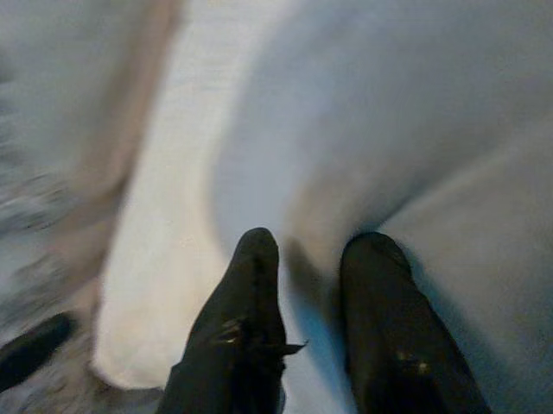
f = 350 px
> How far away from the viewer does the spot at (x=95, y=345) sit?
Approximately 48.4 cm
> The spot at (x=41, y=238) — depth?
Approximately 51.7 cm
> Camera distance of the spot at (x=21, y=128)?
Approximately 51.0 cm
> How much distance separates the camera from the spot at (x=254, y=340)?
Approximately 6.3 cm
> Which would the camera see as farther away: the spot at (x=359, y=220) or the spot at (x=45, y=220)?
The spot at (x=45, y=220)
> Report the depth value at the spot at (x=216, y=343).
Approximately 6.2 cm
